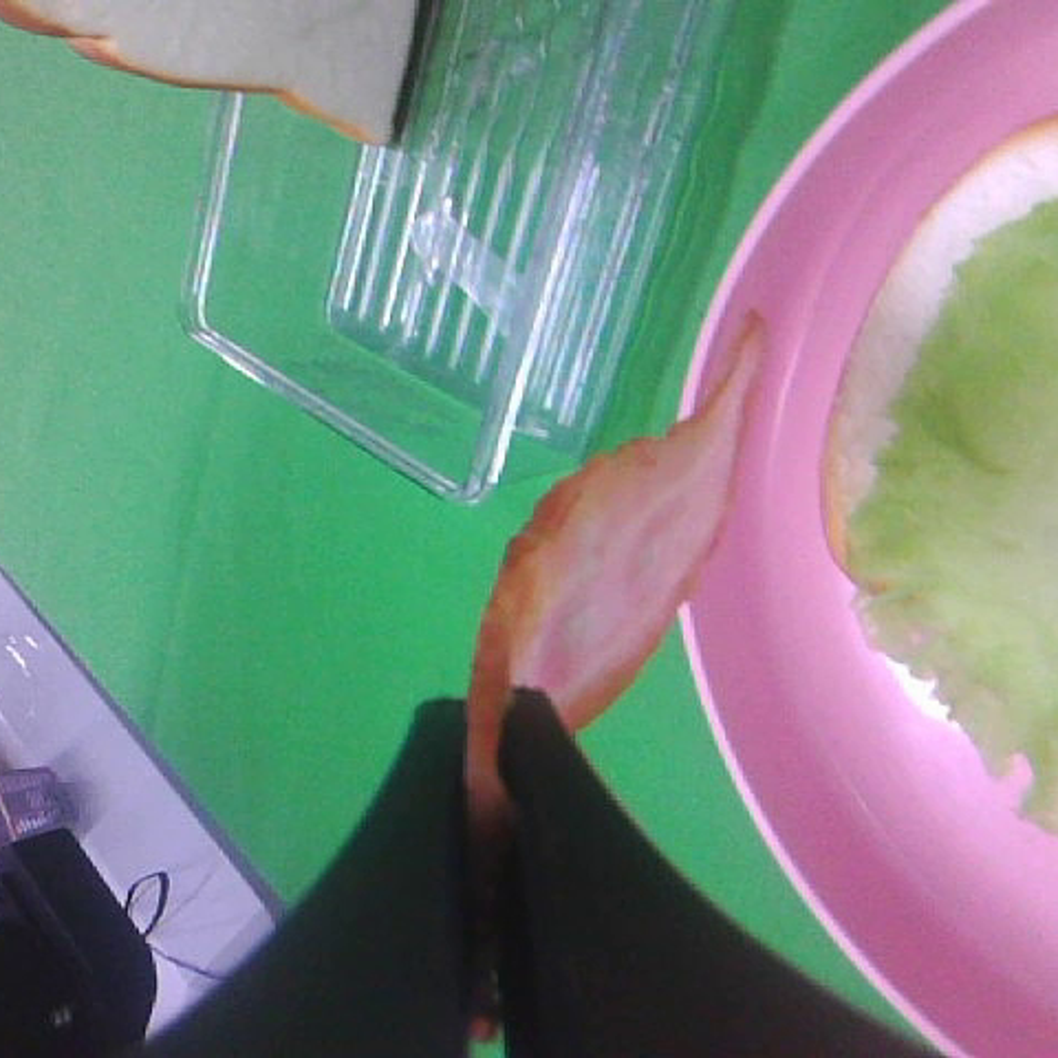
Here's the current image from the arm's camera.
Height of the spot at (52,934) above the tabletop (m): 0.041
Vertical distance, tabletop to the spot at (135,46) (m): 0.087
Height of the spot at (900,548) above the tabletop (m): 0.026
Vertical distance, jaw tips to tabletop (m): 0.150
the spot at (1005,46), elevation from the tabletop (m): 0.018
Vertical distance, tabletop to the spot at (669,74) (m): 0.000
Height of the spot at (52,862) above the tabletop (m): 0.029
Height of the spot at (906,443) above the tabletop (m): 0.026
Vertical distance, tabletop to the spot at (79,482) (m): 0.000
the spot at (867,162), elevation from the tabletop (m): 0.019
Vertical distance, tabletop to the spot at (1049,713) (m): 0.027
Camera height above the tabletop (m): 0.234
